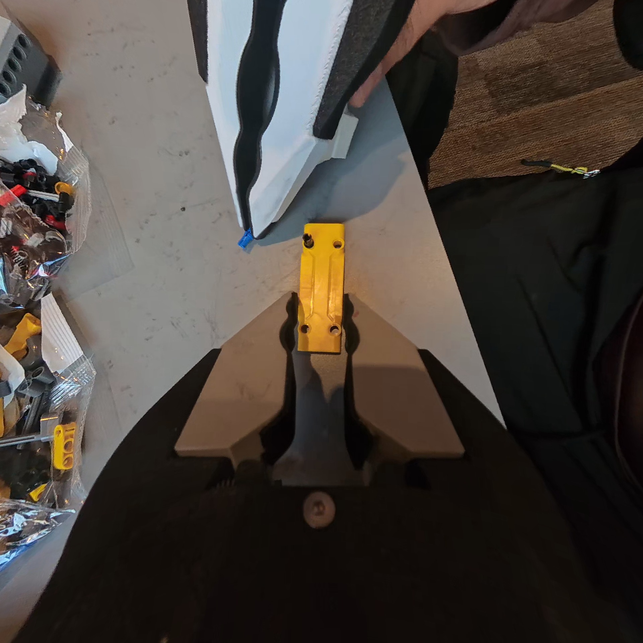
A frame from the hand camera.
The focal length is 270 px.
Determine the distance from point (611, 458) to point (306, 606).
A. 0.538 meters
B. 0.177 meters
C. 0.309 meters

C

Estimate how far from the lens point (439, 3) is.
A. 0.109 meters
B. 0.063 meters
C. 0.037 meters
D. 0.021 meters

A

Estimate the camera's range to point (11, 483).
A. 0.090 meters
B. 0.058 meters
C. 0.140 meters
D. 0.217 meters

C

